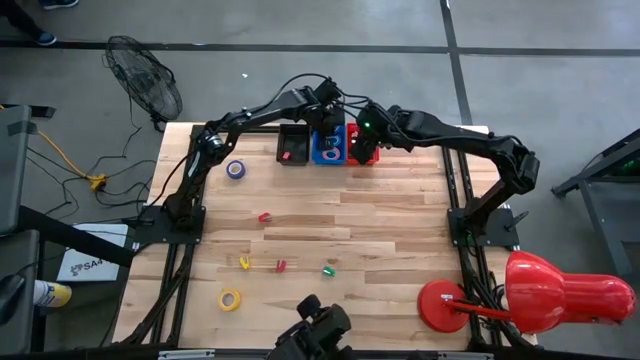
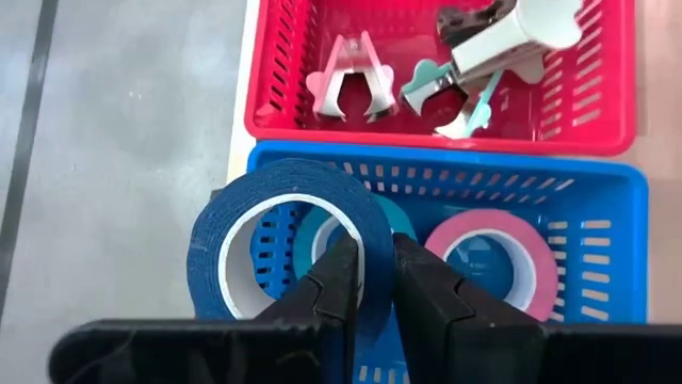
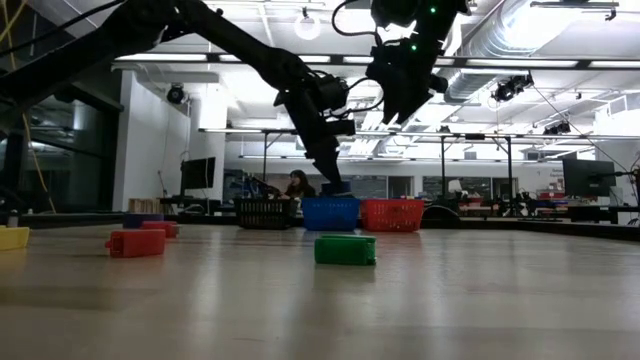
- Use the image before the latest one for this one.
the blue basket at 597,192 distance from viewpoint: 0.135 meters
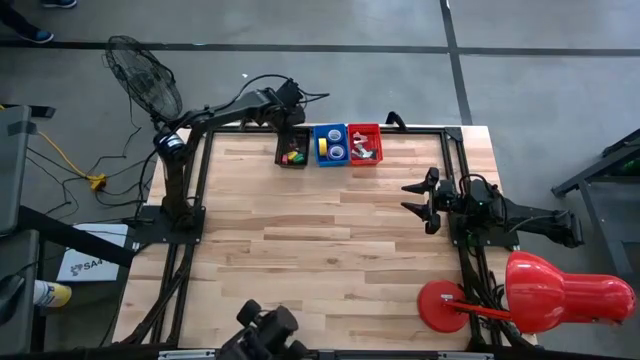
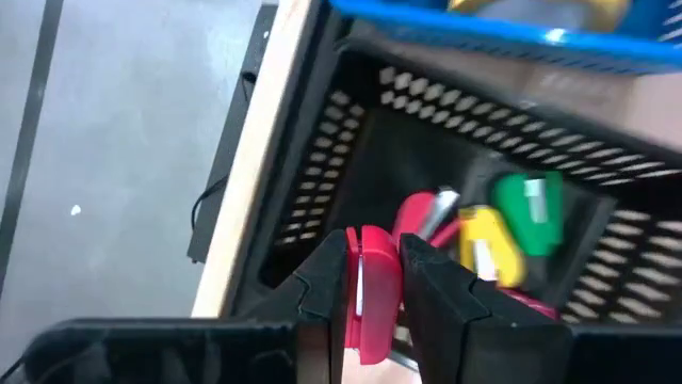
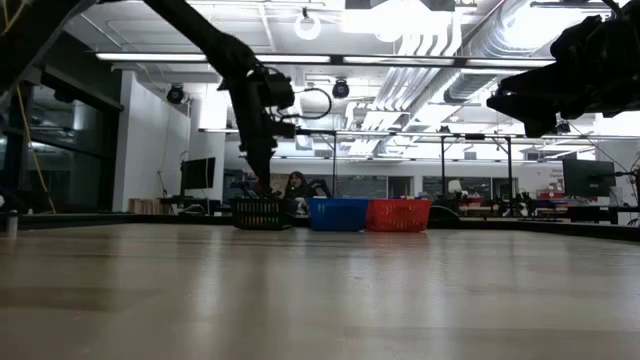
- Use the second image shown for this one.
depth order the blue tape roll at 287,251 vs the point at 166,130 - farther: the point at 166,130
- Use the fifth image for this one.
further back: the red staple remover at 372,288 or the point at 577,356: the red staple remover at 372,288
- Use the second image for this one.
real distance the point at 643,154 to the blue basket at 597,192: 0.069 meters
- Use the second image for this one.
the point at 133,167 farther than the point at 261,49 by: 0.992 meters
